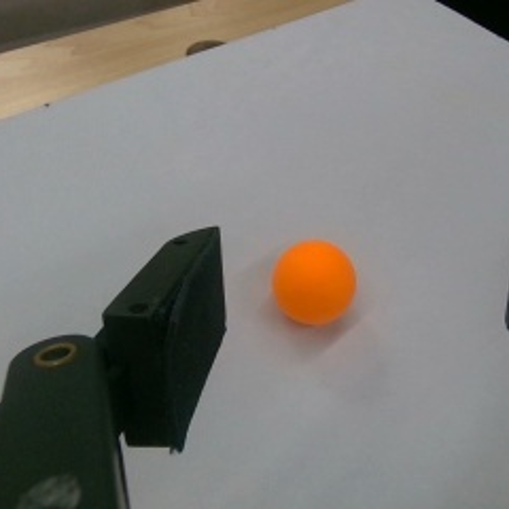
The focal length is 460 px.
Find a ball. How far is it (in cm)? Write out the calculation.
Position in the image: (314, 283)
Edges: (313, 240), (313, 325)
Size in pixels = 325 - 240 = 85 px
Physical size ~ 3.9 cm
Distance from the camera = focal length * physical size / size in pixels = 460 * 3.9 / 85 = 21.1 cm
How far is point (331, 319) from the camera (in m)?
0.215
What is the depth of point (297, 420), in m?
0.199
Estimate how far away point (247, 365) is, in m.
0.210
